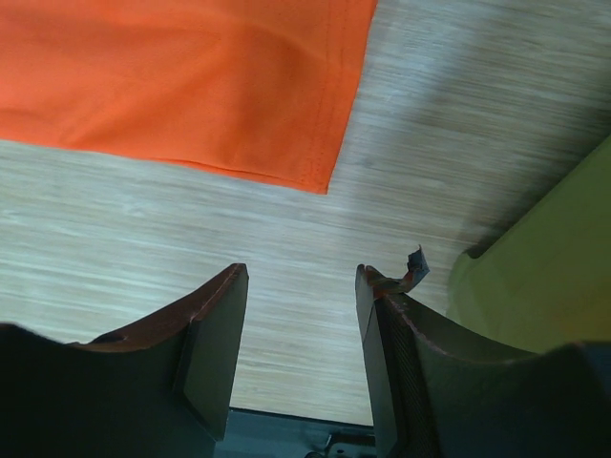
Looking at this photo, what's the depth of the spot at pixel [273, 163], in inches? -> 7.6 in
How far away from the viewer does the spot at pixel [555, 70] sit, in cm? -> 17.2 cm
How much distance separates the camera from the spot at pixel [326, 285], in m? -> 0.247 m
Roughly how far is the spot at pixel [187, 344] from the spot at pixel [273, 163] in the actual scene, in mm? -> 128 mm
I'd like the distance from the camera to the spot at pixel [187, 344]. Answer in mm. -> 77 mm
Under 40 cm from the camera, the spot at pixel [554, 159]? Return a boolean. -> true
